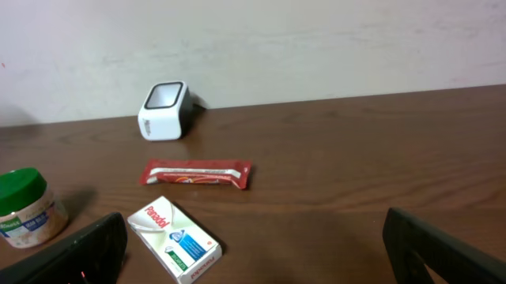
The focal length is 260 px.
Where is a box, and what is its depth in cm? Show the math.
Location: (185, 248)
Edges: (155, 254), (192, 222)
Apparent span = sqrt((192 - 155)^2 + (254 - 222)^2) = 49 px
Actual span: about 5.0 cm
Distance from the camera = focal length * actual span / apparent span = 260 * 5.0 / 49 = 26.5 cm
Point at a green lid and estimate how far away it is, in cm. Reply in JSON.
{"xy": [24, 184], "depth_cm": 29.7}
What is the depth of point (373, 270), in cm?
24.0
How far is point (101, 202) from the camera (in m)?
0.39
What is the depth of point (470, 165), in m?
0.34
